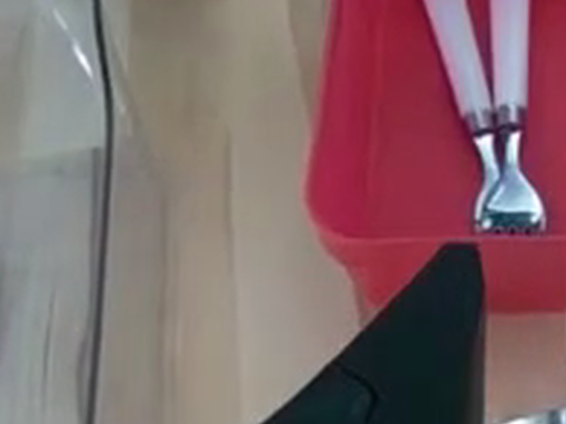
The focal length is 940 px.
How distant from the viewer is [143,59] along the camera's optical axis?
0.43 m

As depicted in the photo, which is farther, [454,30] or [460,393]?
[454,30]

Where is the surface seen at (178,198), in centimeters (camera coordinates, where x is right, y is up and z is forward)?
(-4.0, 0.6, 38.7)

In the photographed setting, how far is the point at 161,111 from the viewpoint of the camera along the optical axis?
41.3 cm

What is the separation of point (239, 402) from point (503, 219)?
0.11m

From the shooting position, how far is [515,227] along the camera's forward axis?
0.34 m

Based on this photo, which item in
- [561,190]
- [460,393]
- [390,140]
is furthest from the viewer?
[390,140]

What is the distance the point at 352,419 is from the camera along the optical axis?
0.07 metres

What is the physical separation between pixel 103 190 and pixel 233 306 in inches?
3.11

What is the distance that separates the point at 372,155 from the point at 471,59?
58 millimetres

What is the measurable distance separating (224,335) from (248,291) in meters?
0.02

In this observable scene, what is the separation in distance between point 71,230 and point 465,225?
0.507 feet

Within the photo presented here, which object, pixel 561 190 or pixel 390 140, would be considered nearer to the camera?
pixel 561 190

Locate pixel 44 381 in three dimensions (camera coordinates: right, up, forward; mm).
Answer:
(-82, -59, 357)

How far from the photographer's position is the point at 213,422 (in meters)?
0.34

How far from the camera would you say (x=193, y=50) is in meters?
0.43

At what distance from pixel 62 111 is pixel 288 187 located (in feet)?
0.36

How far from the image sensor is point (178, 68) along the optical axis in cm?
42.4

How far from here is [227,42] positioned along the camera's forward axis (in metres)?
0.42

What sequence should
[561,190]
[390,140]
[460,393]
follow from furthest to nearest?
[390,140] → [561,190] → [460,393]

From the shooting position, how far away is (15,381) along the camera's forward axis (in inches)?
14.15

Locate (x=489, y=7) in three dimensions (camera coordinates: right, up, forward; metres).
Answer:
(0.092, 0.091, 0.405)

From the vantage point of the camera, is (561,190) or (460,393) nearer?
(460,393)
